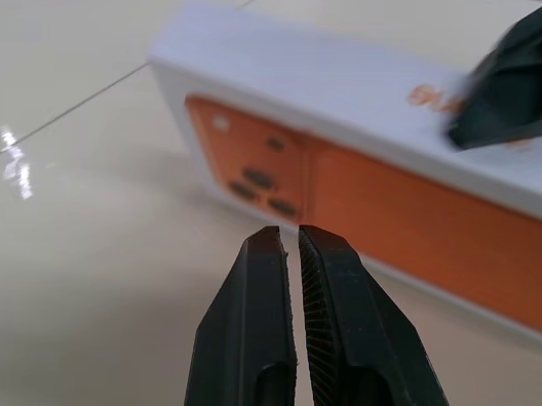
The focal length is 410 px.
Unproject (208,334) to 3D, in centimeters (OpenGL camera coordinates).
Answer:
(-1.0, -2.1, -6.4)

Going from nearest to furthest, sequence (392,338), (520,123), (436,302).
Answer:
(392,338) → (520,123) → (436,302)

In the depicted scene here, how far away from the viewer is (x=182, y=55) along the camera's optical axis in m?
0.120

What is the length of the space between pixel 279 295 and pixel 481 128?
67 mm

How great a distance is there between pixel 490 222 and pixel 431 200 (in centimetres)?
1.5

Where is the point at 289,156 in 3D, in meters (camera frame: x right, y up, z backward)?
(0.006, 0.014, -0.126)

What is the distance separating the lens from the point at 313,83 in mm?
112

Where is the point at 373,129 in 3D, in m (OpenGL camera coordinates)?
(0.026, 0.019, -0.104)

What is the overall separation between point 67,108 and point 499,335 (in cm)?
20.8

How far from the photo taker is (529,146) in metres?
0.100

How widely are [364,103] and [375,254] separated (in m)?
0.056

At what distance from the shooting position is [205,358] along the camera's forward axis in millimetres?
61

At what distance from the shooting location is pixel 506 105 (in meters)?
0.099

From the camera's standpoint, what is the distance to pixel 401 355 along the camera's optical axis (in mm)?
61

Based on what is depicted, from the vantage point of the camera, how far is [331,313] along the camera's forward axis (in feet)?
0.215

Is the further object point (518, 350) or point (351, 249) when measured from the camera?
point (518, 350)

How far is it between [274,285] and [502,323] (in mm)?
103

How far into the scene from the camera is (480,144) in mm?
99

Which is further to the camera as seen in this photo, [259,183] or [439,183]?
[259,183]

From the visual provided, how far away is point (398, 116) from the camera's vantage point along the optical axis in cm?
10.6

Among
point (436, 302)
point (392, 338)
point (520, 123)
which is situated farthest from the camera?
point (436, 302)

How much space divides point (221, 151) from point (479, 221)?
0.271ft

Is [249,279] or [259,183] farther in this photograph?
[259,183]
